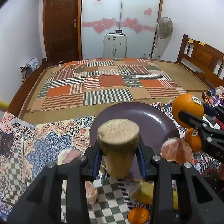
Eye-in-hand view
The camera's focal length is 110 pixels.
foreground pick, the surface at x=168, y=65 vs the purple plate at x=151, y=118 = purple plate at x=151, y=118
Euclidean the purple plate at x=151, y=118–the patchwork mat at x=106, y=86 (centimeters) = 51.3
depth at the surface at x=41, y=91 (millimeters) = 672
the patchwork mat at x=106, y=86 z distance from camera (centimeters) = 70.6
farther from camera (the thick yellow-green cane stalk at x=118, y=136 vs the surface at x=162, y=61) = surface at x=162, y=61
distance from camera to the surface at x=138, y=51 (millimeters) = 1863
